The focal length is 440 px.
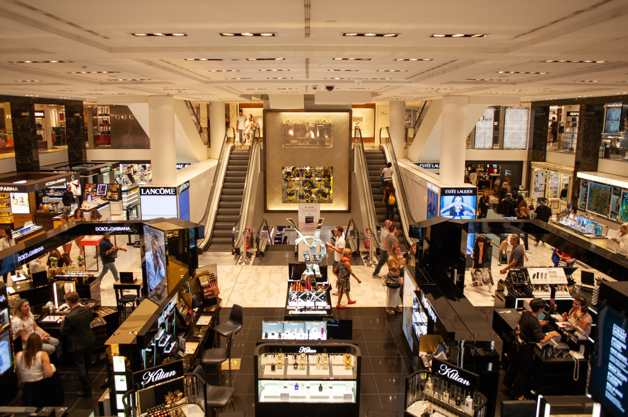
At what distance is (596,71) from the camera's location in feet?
21.0

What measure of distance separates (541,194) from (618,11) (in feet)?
63.4

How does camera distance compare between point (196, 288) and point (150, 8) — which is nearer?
point (150, 8)

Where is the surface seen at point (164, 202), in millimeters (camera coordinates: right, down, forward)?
(-4177, -157, 12344)

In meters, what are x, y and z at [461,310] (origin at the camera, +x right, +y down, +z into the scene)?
(2.01, 1.40, 6.04)

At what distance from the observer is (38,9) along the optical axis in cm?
306

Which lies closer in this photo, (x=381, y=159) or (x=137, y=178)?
(x=381, y=159)

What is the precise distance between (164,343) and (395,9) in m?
4.79

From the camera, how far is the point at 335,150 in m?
18.6

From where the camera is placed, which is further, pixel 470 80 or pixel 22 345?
pixel 470 80

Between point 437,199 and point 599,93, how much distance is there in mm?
5142

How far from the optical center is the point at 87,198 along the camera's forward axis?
16469mm

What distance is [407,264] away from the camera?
8758 mm

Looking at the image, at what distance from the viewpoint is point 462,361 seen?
5371 mm

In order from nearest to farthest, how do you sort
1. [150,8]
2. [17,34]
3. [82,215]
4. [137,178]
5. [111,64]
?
[150,8], [17,34], [111,64], [82,215], [137,178]

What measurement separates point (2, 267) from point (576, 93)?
13404 mm

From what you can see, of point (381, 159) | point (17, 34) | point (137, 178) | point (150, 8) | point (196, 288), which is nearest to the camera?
point (150, 8)

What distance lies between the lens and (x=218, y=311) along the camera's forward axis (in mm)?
7500

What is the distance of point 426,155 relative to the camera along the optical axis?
1795cm

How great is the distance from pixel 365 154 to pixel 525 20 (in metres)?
14.3

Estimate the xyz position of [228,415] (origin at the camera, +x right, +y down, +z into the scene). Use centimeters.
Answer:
(-93, 227, 486)

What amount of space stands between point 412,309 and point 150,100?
30.4ft

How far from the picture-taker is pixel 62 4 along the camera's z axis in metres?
2.92
